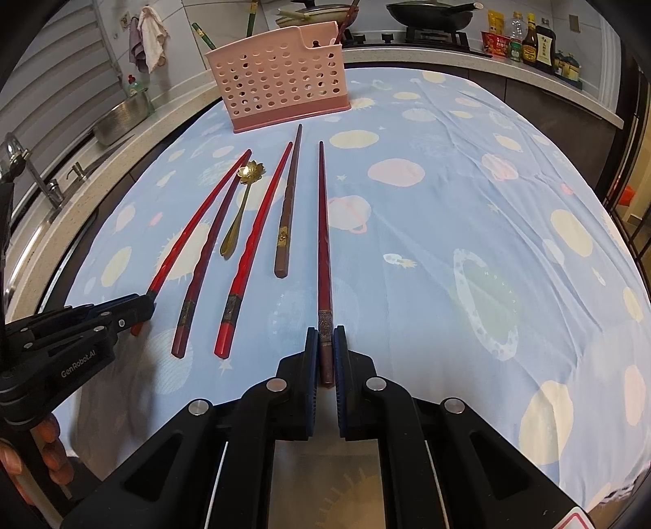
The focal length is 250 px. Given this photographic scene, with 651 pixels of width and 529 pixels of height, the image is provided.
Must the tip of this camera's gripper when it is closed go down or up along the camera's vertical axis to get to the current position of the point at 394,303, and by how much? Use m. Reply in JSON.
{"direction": "up", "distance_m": 0.020}

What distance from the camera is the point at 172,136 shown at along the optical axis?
1.396 ft

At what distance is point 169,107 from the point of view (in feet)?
1.613

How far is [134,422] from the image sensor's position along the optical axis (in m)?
0.108

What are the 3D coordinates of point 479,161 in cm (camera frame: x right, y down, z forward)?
(14.7, -10.9, 19.5)

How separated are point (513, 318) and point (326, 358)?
0.346 feet

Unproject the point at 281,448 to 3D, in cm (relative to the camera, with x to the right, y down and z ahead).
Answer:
(-2.1, 8.2, 9.7)

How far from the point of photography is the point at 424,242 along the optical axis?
152 mm

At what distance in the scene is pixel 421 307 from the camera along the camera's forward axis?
0.128 metres

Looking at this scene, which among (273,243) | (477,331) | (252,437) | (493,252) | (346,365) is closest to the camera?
(252,437)

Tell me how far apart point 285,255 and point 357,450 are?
0.120m

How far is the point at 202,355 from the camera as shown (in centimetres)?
13.2

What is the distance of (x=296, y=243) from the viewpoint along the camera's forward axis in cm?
17.0

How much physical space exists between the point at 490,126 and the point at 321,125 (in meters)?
0.228

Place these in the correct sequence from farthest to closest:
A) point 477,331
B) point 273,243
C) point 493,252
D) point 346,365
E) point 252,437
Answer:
point 273,243 > point 493,252 > point 477,331 > point 346,365 > point 252,437

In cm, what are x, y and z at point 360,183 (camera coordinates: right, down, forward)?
(2.7, -7.4, 19.6)

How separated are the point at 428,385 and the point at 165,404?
0.489ft

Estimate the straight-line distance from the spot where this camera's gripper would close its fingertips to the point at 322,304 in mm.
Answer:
22

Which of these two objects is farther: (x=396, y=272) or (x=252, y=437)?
(x=396, y=272)

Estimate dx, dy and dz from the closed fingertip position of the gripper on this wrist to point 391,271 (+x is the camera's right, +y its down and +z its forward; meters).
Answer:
(0.036, -0.038, 0.015)

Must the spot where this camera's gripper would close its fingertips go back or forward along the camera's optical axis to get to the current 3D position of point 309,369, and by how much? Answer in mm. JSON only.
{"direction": "back", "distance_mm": 46}

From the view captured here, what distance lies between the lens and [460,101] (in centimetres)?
30.4

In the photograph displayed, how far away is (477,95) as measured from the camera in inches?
12.83

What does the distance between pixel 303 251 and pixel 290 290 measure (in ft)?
0.098

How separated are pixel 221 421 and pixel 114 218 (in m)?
0.378

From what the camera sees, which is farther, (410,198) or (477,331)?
(410,198)

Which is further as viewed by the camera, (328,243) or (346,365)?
(328,243)
